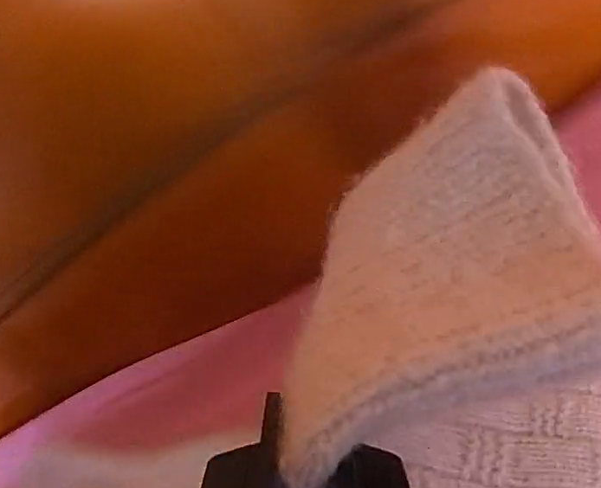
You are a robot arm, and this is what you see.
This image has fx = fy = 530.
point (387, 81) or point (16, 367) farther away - Point (16, 367).
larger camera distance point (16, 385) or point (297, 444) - Point (16, 385).
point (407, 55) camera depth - 36.4 centimetres.
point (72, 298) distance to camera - 44.3 centimetres.
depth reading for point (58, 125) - 35.6 centimetres.
